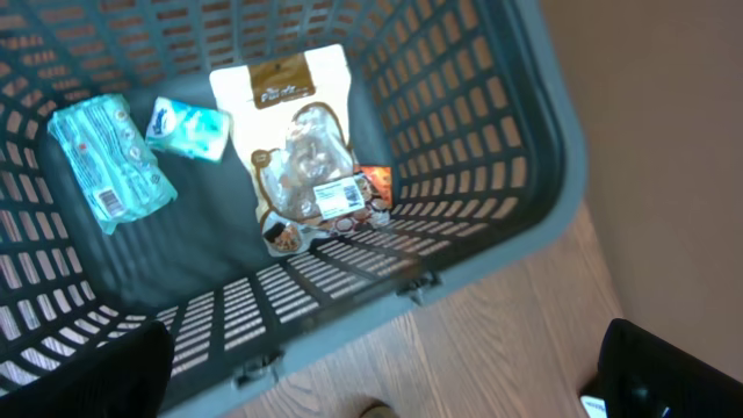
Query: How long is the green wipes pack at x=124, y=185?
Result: 4.8 inches
